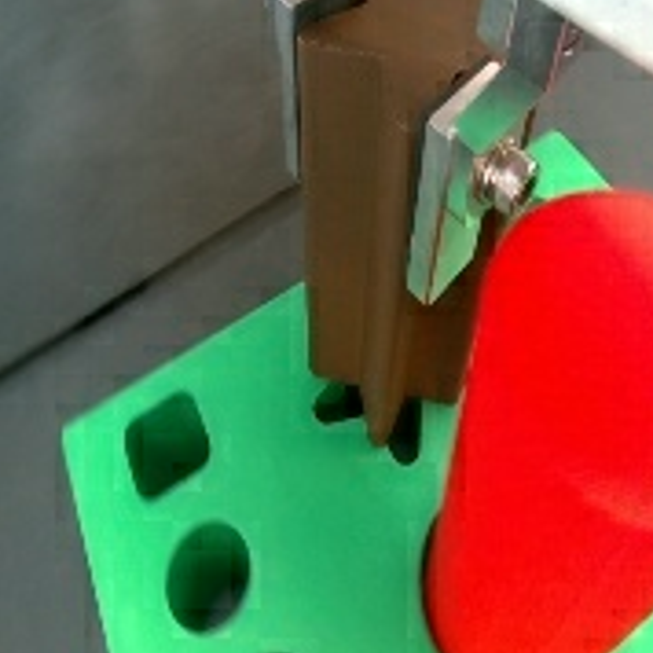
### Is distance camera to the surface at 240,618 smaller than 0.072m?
No.

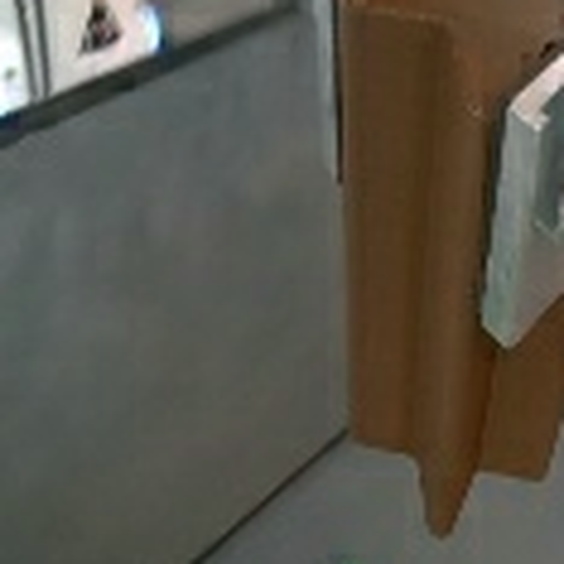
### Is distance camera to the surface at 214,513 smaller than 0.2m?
No.

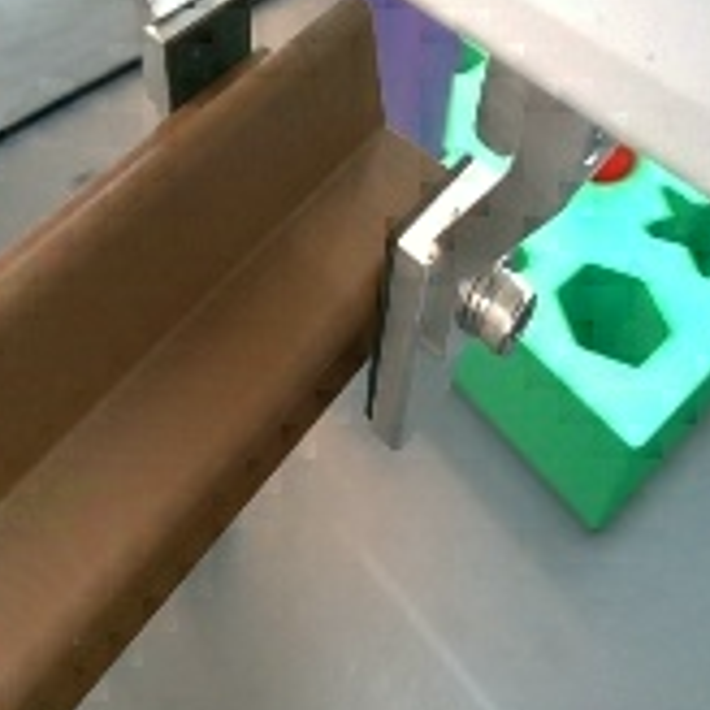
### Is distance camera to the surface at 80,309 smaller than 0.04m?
No.

